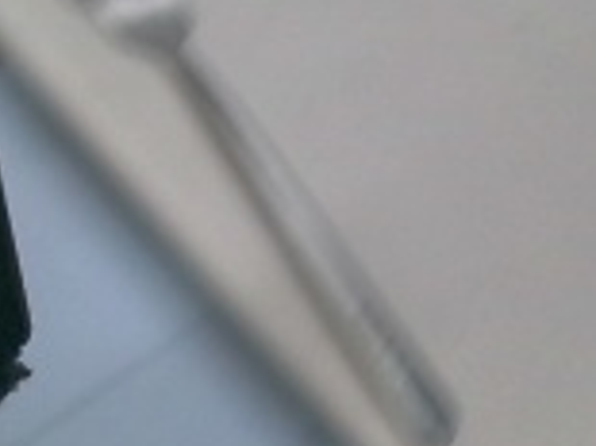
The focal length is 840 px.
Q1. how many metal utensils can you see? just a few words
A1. just one

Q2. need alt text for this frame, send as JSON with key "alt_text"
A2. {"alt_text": "Blurry close-up of a silver utensil with a long handle lying near the edge of a pale surface, with a bluish area below and a dark shape at the left"}

Q3. What distance separates the point at (571,217) from the camera, in cm? Just the number.
A3. 23.7

Q4. If you measured straight from the spot near (271,201) to the point at (13,178) with a ruler, what would you get, in cm? Just the number.
A4. 6.3

Q5. Work out how far the spot near (271,201) is from the camera's viewpoint. Report lengths in cm. Just the number.
A5. 21.7

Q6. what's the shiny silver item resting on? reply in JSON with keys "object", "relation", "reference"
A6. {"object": "silver utensil", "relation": "on", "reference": "pale beige-grey surface"}

